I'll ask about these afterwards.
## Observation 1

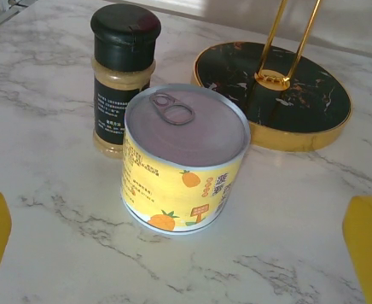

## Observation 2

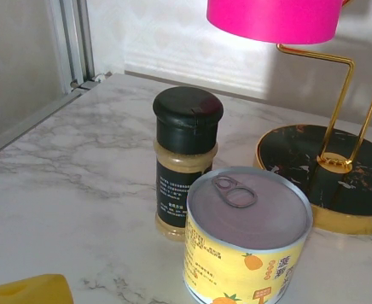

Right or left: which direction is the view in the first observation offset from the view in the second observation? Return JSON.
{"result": "right"}
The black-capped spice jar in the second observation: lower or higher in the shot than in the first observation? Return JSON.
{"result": "lower"}
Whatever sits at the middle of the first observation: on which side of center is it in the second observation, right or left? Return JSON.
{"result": "right"}
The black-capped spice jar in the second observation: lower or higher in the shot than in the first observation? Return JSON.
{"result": "lower"}
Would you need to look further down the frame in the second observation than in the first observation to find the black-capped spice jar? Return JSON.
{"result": "yes"}
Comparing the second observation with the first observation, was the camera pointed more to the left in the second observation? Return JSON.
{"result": "yes"}
